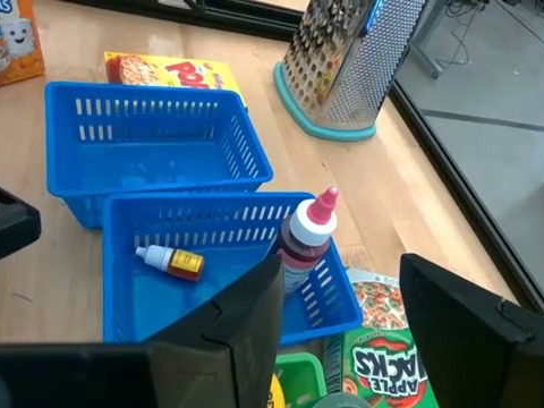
### How far does the camera sit from the red-capped squeeze bottle near (306,231) (meters)? A rough figure will do.
0.22

### What's the distance from my viewpoint to the blue baskets near (145,147) (meters)? A rough figure will do.
0.35

### Distance of the point at (98,203) from the lens (meters)? A rough figure will do.
0.25

### In this photo, does the small yellow-labelled bottle near (171,263) lie less than 0.13 meters from the point the shot was taken from? Answer yes or no.
no

### Does the point at (118,60) fall at a range of less than 0.2 meters from the camera? Answer yes or no.
no

### I'm checking: the point at (271,43) further than 1.2 meters from the camera? Answer yes or no.
no

### Estimate the true distance between the red-capped squeeze bottle near (306,231) and the blue baskets near (145,147). Answer in meters. A rough figure will do.
0.20

### Work out how far the point at (388,137) is from the camera's viewpoint. Answer in meters. A rough figure will do.
0.48

